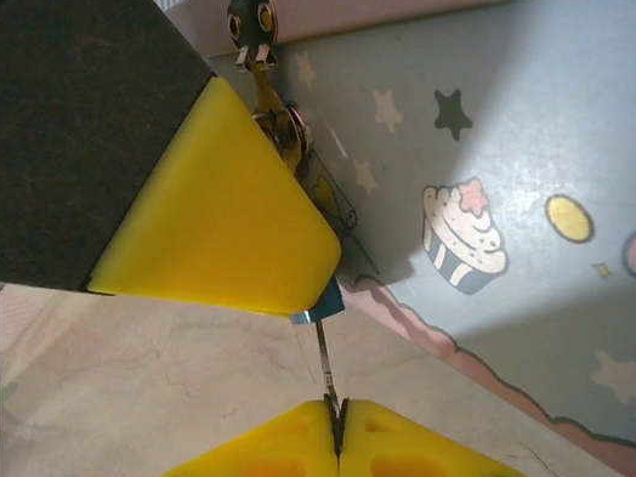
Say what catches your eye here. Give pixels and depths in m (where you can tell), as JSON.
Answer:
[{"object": "thin silvery key", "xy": [325, 363]}, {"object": "padlock", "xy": [327, 301], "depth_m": 0.090}, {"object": "pale blue tin", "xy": [531, 175], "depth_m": 0.053}]

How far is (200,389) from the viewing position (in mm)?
253

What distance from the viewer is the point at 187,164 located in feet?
0.22

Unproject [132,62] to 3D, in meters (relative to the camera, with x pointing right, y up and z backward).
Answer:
(-0.025, 0.023, -0.064)

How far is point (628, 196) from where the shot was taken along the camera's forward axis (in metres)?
0.04

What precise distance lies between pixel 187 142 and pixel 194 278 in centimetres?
2.0

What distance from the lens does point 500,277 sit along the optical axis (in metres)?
0.06

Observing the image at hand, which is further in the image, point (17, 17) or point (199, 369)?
point (199, 369)

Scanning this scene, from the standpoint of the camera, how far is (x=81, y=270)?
0.07 metres

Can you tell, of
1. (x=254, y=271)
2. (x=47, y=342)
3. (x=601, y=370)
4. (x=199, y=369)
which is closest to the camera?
(x=601, y=370)

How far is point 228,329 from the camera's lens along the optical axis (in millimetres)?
266

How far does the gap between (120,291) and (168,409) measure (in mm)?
219

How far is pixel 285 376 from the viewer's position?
0.22 m

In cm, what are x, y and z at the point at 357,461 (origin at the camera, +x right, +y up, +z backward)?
(0.6, -3.2, -6.8)

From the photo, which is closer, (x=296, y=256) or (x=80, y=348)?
(x=296, y=256)

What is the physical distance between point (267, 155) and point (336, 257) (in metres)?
0.02

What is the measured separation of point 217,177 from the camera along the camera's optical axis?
71 millimetres
